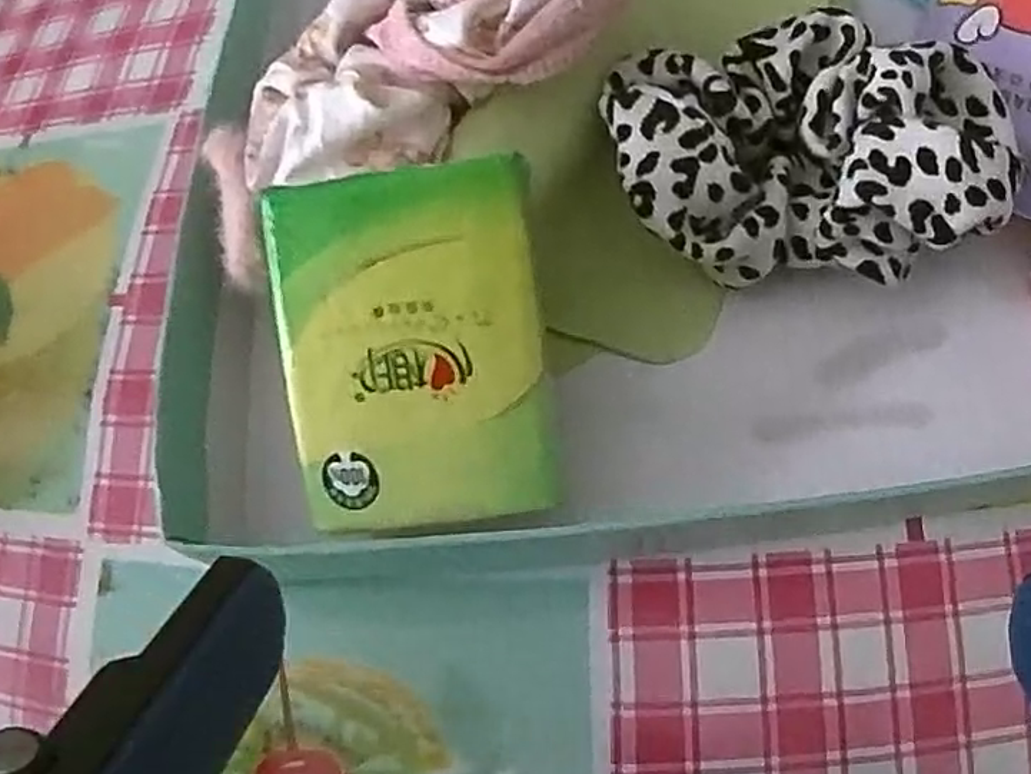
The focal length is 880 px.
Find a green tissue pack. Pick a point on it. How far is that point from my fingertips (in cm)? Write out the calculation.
Where the fingertips would meet: pixel (647, 548), depth ≈ 12.9 cm
Green tissue pack: pixel (411, 345), depth ≈ 14.7 cm
Forward = object depth − fingertip depth = 14.7 − 12.9 = 1.8 cm
Right of the fingertips ≈ -4.0 cm
Down from the fingertips ≈ -3.0 cm
Total distance = √(forward² + right² + down²) = √(1.8² + (-4.0)² + (-3.0)²) = 5.3 cm
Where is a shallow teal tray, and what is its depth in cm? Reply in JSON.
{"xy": [911, 495], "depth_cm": 15.1}
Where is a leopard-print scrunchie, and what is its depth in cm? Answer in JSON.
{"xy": [811, 145], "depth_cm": 17.8}
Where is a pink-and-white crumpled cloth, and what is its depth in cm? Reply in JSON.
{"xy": [454, 2], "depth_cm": 16.5}
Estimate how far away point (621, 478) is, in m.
0.175
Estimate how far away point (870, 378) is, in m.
0.183
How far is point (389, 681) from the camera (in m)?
0.158
